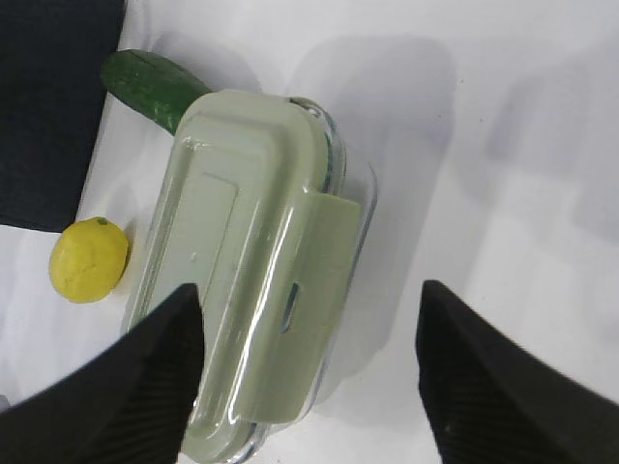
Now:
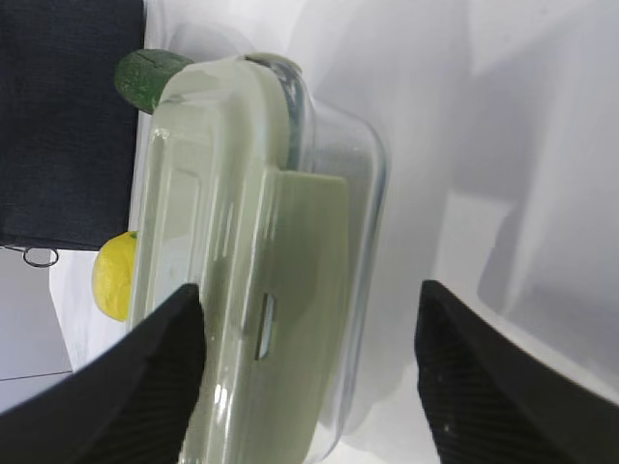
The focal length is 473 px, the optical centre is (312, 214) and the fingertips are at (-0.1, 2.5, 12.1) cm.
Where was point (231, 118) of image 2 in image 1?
[280, 146]
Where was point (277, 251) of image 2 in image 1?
[308, 253]
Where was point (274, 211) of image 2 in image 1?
[309, 223]
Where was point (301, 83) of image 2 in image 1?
[335, 128]
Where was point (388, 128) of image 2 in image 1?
[378, 164]
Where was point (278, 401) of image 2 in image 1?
[287, 365]
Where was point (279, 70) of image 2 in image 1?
[316, 113]
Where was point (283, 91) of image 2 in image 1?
[325, 132]
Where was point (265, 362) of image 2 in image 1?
[285, 333]
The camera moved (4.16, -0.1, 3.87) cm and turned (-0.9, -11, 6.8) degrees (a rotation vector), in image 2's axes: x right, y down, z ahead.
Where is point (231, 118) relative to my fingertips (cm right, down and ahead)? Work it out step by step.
In image 1: (280, 146)
Lens distortion: small
Without the rotation = (280, 146) rotated by (0.9, 11, -6.8) degrees = (363, 137)
Disparity in x = 363 - 231 = 132 px
Pixels from centre = 363 - 312 = 51 px
Depth = (focal length · move right - pixels from centre · move ahead) / disparity = (473 · 4.16 - 51 · 3.87) / 132 = (1967.68 - 197.37) / 132 = 1770.31 / 132 = 13.4 cm
Right of the camera = (x - centre x) · depth / focal length = (231 - 312) · 13.4 / 473 = -2.3 cm
Down from the camera = (y - centre y) · depth / focal length = (118 - 214) · 13.4 / 473 = -2.7 cm
From the fingertips = (right, down, depth) - fingertips = (-2.3, -2.7, 13.4) - (-0.1, 2.5, 12.1) = (-2.2, -5.2, 1.3) cm
Is that point where the fingertips would close? no
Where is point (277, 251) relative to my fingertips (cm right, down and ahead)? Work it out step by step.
In image 1: (308, 253)
Lens distortion: small
Without the rotation = (308, 253) rotated by (0.9, 11, -6.8) degrees = (404, 241)
Disparity in x = 404 - 277 = 127 px
Pixels from centre = 404 - 312 = 92 px
Depth = (focal length · move right - pixels from centre · move ahead) / disparity = (473 · 4.16 - 92 · 3.87) / 127 = (1967.68 - 356.04) / 127 = 1611.64 / 127 = 12.7 cm
Right of the camera = (x - centre x) · depth / focal length = (277 - 312) · 12.7 / 473 = -0.9 cm
Down from the camera = (y - centre y) · depth / focal length = (251 - 214) · 12.7 / 473 = 1.0 cm
From the fingertips = (right, down, depth) - fingertips = (-0.9, 1.0, 12.7) - (-0.1, 2.5, 12.1) = (-0.8, -1.5, 0.6) cm
Is that point where the fingertips would close? maybe
